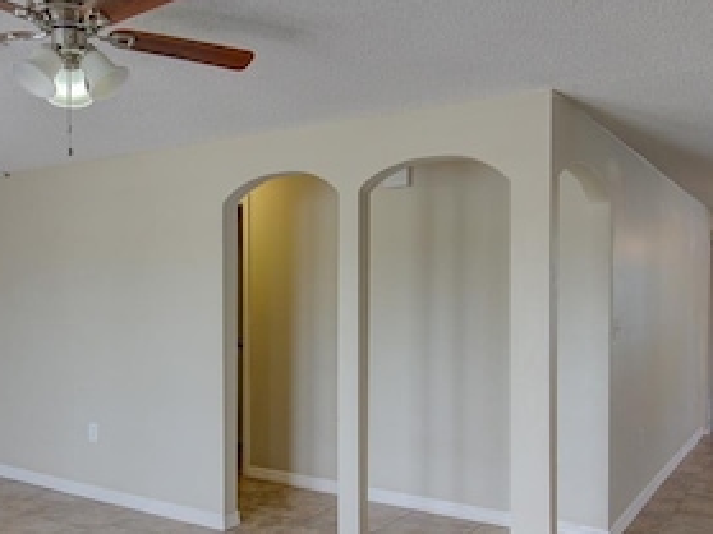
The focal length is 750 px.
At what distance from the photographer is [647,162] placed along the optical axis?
207 inches

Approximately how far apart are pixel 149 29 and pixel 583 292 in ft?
9.79

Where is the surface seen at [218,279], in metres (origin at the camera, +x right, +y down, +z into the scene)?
(-0.85, 0.08, 4.50)

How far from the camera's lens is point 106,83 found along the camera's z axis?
2164 mm

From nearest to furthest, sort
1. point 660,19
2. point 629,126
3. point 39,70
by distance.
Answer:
point 39,70 < point 660,19 < point 629,126

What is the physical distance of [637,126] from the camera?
4172 mm

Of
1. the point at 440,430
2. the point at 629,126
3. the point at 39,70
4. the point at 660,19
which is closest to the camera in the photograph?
the point at 39,70

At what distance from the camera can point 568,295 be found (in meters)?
4.58

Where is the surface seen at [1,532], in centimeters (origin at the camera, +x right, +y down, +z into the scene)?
(-216, 161, 431)

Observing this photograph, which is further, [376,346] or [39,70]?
[376,346]

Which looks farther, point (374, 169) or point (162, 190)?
point (162, 190)

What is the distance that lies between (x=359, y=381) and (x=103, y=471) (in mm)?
2242

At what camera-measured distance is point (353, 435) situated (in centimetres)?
398

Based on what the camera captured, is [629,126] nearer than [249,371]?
Yes

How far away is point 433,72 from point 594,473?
2583 mm

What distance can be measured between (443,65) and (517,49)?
0.31 m

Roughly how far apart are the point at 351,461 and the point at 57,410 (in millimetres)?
2568

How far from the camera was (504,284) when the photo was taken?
4767mm

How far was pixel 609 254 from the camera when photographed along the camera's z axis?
4397 mm

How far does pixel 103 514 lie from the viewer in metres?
4.72

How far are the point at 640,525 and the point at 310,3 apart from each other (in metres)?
3.91

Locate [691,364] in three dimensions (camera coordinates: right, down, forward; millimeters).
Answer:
(3067, 916, 7187)

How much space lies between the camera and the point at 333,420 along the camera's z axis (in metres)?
5.34
